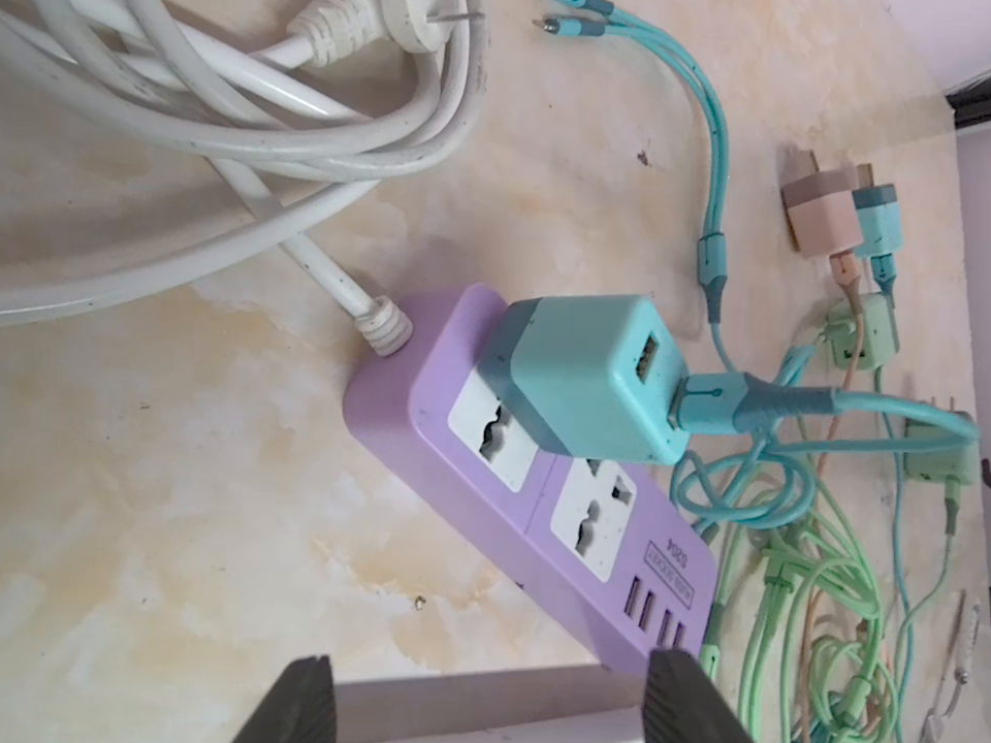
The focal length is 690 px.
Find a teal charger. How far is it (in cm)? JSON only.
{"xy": [581, 364], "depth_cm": 17.0}
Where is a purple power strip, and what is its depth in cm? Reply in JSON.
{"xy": [636, 609], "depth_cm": 23.4}
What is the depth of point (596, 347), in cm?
16.9
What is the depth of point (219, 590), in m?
0.17
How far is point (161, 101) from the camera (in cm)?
15.2
